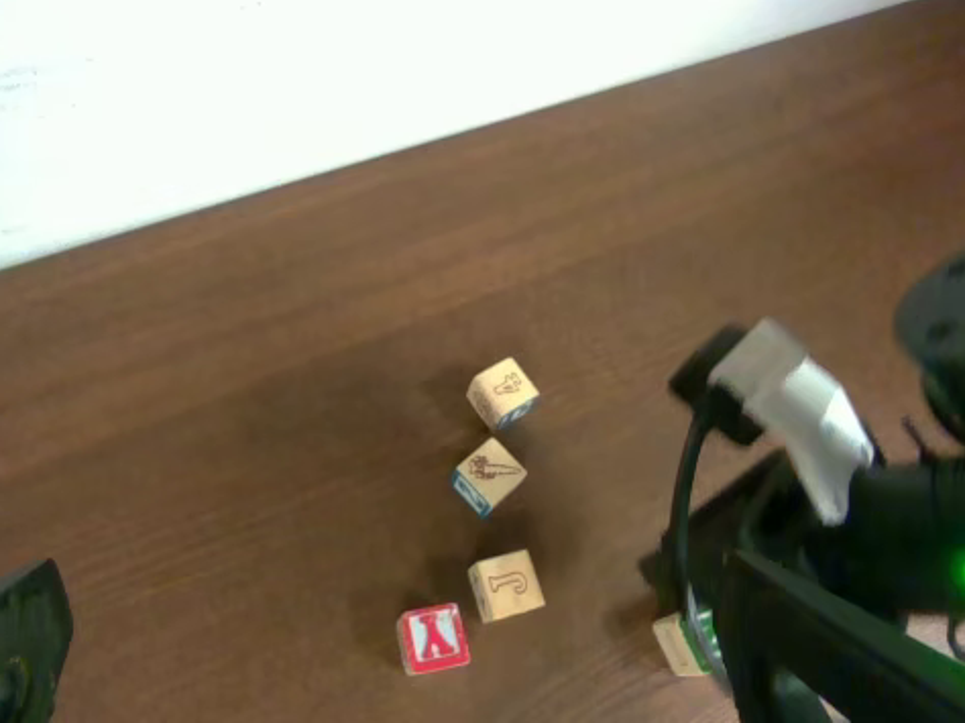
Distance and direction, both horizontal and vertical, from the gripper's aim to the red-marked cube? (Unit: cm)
1.9 right, then 20.7 down
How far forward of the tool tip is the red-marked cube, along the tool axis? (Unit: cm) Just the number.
16.9
